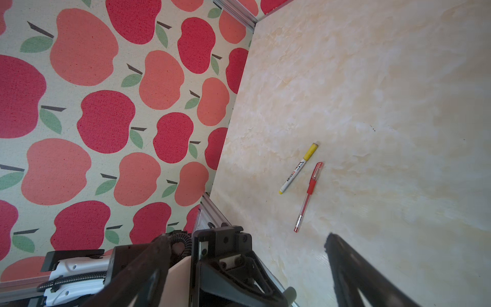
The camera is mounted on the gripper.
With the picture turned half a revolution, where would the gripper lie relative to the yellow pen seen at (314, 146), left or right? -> right
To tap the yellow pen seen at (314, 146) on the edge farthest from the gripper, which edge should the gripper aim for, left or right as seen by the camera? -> right
